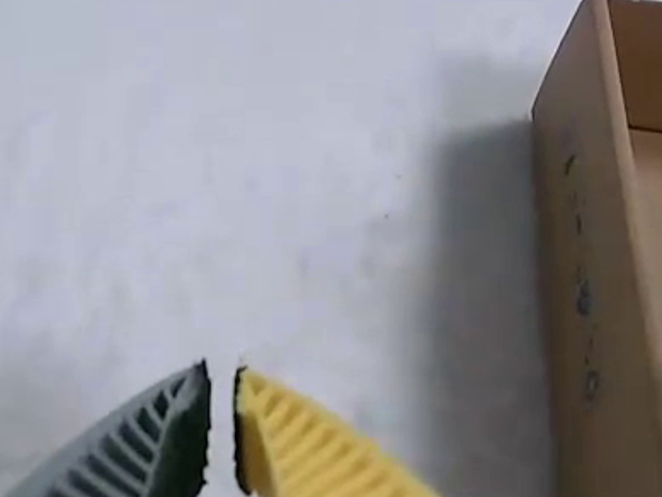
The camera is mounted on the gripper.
- depth difference (the point at (x=567, y=7) farther than the point at (x=494, y=445)): 0.10 m
- depth difference (the point at (x=373, y=2) farther than the point at (x=281, y=266)): 0.07 m
- estimated depth of the point at (x=21, y=351): 0.20 m
